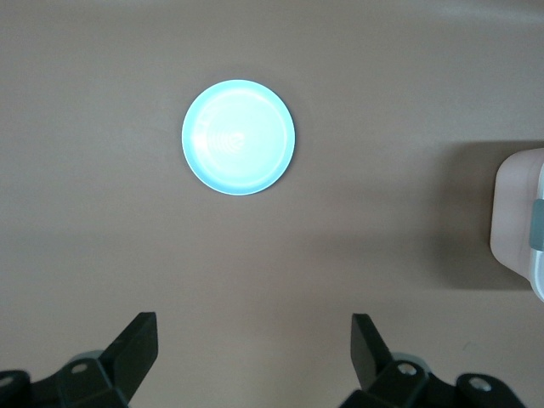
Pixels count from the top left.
- Do you think the surface at [84, 371] or the surface at [471, 311] is closer to the camera?
- the surface at [84, 371]
- How far off is the surface at [250, 42] from whoever took this picture? Answer in centimetres.
- 53.4 centimetres
- The surface at [471, 311] from the surface at [250, 42], distance? Answer in centimetres.
- 60.2 centimetres
- Any idea how far the surface at [238, 269] is from the surface at [183, 341]? Answer in centimetres.
- 17.4 centimetres
- depth from camera for the surface at [238, 269]
Answer in centimetres.
- 58.6 centimetres
- Using depth, how far is the surface at [84, 371] from the surface at [442, 263]? Answer in centimetres.
- 58.9 centimetres
